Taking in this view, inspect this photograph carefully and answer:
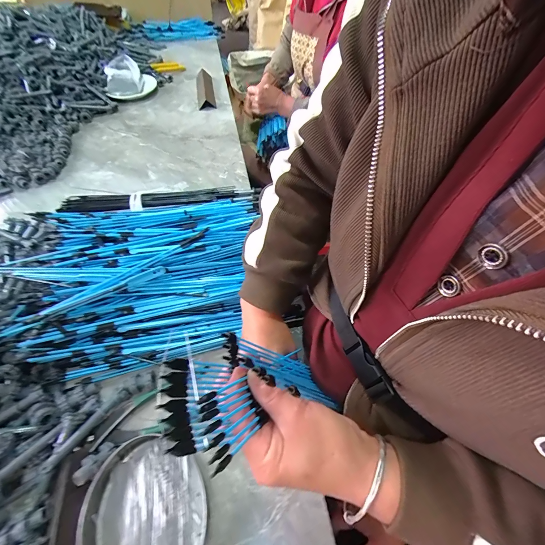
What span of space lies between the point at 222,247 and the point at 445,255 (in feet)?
0.997

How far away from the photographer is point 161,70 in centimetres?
89.9

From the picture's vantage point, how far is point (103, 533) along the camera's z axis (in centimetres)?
27.1

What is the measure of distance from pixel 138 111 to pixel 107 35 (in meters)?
0.407

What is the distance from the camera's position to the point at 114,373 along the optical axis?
0.354 m

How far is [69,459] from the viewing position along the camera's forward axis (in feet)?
0.928

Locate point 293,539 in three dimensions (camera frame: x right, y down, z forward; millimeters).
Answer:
(21, 265, 271)

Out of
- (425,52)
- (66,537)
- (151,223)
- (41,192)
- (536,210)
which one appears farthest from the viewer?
(41,192)

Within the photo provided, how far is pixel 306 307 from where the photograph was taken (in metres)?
0.400

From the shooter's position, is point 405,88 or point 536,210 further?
point 405,88

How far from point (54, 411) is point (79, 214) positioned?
0.288 meters

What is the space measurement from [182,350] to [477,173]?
0.353 metres

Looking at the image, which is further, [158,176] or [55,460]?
[158,176]

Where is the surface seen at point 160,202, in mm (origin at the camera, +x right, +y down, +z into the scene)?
(-199, -125, 485)

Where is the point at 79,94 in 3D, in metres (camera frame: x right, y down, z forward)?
(-0.534, -0.492, 0.756)

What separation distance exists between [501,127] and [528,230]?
0.158 feet

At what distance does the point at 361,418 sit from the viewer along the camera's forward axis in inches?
10.54

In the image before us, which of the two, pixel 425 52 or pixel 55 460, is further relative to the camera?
pixel 55 460

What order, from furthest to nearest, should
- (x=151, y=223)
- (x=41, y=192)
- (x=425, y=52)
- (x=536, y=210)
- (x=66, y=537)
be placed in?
1. (x=41, y=192)
2. (x=151, y=223)
3. (x=66, y=537)
4. (x=425, y=52)
5. (x=536, y=210)

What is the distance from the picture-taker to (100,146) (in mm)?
680

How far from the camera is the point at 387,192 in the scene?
0.476 ft

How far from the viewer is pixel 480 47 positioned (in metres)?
0.114

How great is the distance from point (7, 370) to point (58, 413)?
8.1 cm
